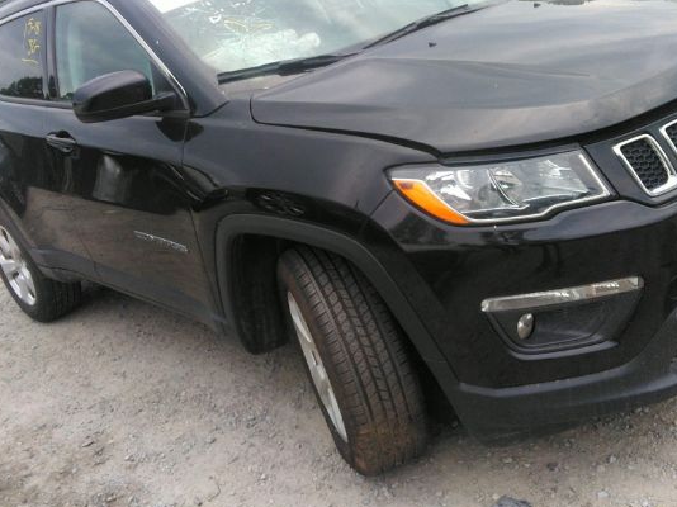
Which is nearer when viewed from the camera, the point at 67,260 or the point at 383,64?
the point at 383,64

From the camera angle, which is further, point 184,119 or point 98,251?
point 98,251

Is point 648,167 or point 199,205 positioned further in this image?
point 199,205

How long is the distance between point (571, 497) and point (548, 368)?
0.52 m

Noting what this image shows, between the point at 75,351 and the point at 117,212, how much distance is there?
1450mm

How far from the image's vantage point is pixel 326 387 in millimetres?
2790

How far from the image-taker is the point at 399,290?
2310 mm

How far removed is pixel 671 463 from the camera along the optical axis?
2.57 m

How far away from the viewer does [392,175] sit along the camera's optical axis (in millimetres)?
2242

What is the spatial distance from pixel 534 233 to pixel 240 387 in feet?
6.26

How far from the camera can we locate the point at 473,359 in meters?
2.31

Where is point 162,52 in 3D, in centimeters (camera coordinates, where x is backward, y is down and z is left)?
(-301, -72, 63)

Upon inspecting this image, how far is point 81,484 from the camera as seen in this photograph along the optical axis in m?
3.32

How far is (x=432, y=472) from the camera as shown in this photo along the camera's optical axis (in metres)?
2.80

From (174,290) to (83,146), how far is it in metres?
0.73

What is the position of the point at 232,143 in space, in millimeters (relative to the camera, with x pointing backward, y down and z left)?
(-2687, -351, 338)

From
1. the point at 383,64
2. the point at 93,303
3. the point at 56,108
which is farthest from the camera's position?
the point at 93,303

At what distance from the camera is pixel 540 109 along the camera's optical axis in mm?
2204

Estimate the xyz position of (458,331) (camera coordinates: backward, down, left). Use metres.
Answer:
(-2.28, 0.21, -0.32)

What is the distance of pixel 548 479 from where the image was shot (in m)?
2.65

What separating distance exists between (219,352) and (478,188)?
2.18 metres

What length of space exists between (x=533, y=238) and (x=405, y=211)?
336 mm

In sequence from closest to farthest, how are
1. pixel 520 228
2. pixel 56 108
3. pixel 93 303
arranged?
pixel 520 228
pixel 56 108
pixel 93 303
